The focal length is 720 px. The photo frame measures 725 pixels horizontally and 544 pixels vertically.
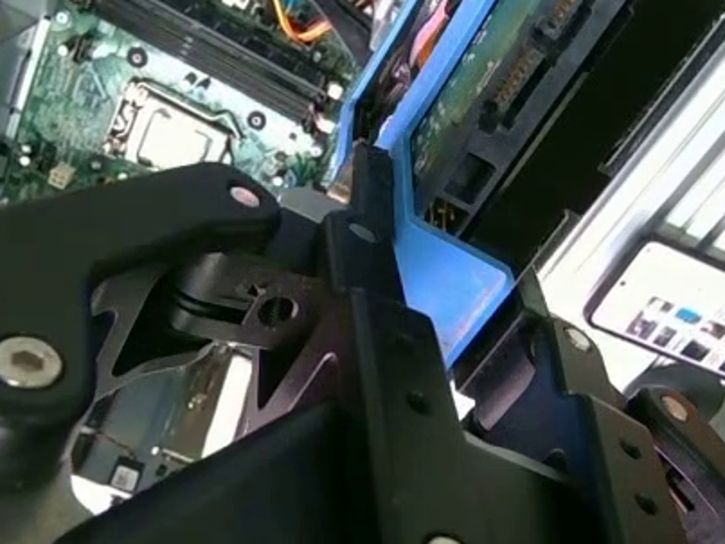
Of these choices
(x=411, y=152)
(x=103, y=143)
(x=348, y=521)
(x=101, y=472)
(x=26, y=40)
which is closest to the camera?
(x=348, y=521)

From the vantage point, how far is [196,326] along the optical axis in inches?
4.18

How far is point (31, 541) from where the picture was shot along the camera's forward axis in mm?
67

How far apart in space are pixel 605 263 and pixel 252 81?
25.9cm

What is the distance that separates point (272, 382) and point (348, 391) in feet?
0.096

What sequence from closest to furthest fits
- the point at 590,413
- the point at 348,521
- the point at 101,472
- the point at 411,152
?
the point at 348,521 < the point at 590,413 < the point at 411,152 < the point at 101,472

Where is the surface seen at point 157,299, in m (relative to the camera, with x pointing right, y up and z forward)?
(-0.030, -0.004, 0.104)

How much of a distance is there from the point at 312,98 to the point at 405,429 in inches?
13.50

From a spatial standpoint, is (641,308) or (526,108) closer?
(526,108)

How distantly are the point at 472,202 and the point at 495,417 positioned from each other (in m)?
0.040

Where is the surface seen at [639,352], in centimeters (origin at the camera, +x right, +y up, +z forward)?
(20.3, -5.9, 51.6)

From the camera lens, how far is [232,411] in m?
0.470

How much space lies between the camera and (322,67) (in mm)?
396

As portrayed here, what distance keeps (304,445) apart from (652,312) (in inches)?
17.82

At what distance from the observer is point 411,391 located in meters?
0.085

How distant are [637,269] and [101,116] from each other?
35.0 cm

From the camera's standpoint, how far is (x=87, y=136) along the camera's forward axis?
430mm

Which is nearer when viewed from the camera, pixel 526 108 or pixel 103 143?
pixel 526 108

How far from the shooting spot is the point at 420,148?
0.491 ft

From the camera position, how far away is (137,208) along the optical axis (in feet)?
0.316

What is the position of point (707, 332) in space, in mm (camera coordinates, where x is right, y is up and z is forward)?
(241, -42, 491)

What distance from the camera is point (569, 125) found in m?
0.126

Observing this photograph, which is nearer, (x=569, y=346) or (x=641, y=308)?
(x=569, y=346)
